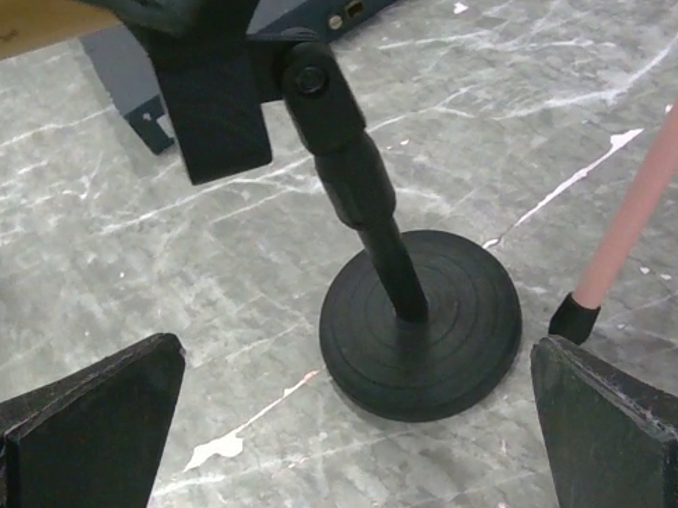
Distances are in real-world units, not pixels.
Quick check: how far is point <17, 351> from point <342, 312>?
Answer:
23.0 cm.
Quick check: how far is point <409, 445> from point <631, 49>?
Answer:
29.6 cm.
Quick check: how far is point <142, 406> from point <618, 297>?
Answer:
25.8 cm.
